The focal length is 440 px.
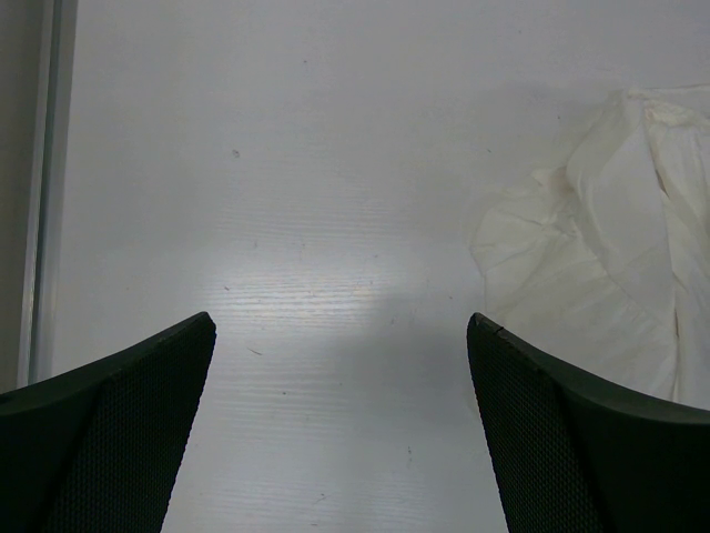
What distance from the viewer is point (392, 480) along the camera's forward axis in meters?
0.342

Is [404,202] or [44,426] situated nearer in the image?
[44,426]

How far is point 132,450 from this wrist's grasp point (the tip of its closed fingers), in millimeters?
73

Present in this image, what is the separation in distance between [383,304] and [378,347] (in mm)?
34

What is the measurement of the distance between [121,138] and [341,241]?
0.719 ft

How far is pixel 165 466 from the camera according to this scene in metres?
0.111

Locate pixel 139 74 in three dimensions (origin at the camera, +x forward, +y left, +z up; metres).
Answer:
(0.391, 0.196, 0.177)

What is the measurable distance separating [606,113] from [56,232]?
486mm

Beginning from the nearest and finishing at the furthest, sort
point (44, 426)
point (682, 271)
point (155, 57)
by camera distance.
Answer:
1. point (44, 426)
2. point (682, 271)
3. point (155, 57)

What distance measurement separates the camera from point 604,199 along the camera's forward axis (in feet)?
1.166

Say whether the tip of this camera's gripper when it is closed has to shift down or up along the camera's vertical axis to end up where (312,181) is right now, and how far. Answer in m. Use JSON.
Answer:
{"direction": "up", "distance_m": 0.092}

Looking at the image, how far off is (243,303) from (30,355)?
195mm

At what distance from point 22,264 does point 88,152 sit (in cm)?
11.6

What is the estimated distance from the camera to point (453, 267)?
357 millimetres

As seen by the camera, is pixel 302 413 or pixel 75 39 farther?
pixel 75 39

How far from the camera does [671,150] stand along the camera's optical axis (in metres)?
0.356

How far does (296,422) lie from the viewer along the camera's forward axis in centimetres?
35.1

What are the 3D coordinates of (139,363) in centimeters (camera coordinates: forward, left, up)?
(9.8, 4.9, -2.1)

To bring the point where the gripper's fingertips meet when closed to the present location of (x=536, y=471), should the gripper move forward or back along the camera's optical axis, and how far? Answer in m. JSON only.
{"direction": "back", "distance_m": 0.058}

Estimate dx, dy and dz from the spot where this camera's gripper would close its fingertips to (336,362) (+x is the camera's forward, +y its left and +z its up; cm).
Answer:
(20.5, 0.9, -5.8)

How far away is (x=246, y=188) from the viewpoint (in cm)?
37.4

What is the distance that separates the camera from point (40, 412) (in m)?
0.068

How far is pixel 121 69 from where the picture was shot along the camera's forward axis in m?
0.393

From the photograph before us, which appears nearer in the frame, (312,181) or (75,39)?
(312,181)

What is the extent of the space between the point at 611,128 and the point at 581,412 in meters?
0.368

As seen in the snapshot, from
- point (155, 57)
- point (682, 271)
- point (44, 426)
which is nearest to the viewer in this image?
point (44, 426)

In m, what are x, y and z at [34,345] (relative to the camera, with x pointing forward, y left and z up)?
(0.374, 0.278, -0.065)
